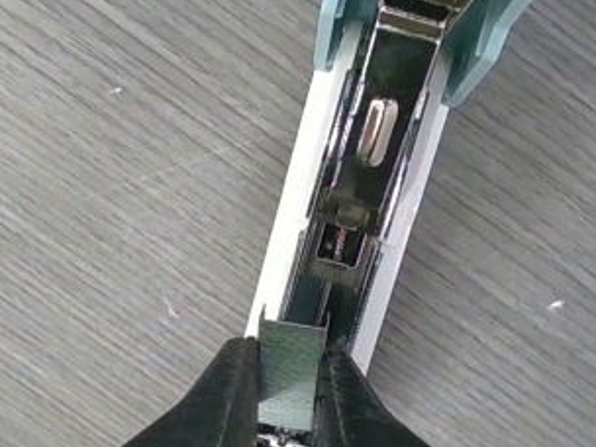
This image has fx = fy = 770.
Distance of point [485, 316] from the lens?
about 18.1 cm

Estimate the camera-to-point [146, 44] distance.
about 17.5 cm

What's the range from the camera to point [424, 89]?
about 13.6 cm

